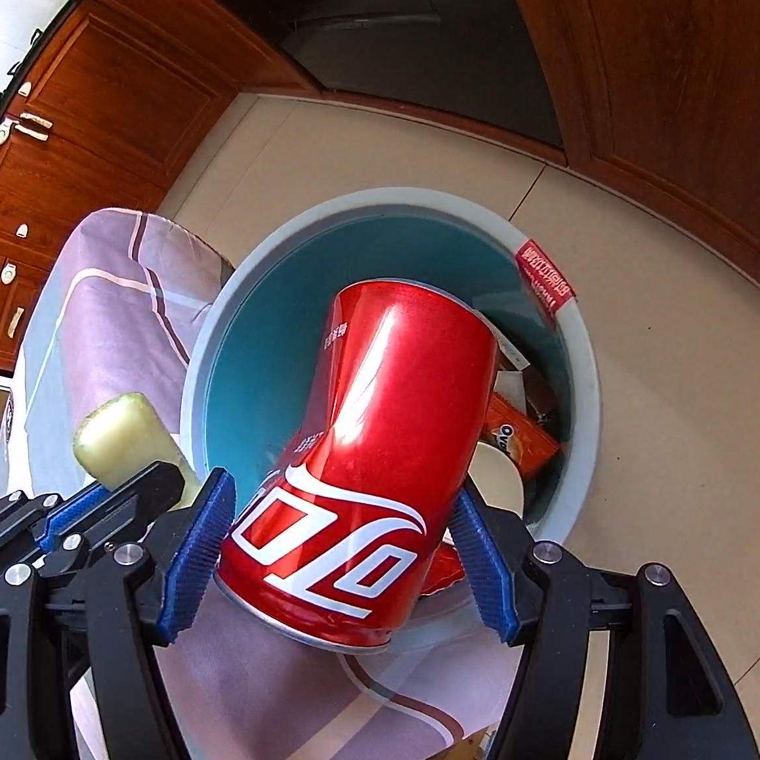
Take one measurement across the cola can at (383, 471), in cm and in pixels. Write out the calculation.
True span ≈ 4.3 cm
Endpoints: (297, 432), (453, 503)
Span in pixels = √((453 - 297)² + (503 - 432)²) = 171 px
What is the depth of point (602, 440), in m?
0.456
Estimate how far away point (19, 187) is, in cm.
81.7
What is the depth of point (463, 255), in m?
0.204
